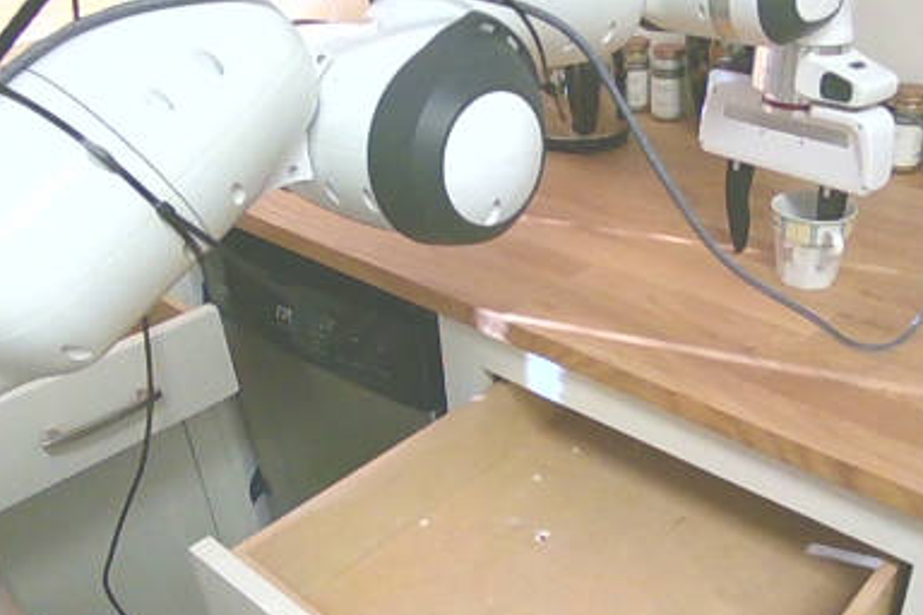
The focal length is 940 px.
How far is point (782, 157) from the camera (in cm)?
88.7
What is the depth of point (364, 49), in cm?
48.2
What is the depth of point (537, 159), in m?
0.50
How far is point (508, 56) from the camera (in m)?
0.48
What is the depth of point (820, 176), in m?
0.86
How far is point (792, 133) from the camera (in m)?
0.87
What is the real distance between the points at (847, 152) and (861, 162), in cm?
1.7
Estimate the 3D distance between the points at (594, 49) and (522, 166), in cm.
15.3
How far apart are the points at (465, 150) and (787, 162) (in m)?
0.51
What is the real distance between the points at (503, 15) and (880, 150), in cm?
43.2
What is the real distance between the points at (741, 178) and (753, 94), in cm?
8.7
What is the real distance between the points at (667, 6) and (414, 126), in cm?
41.3
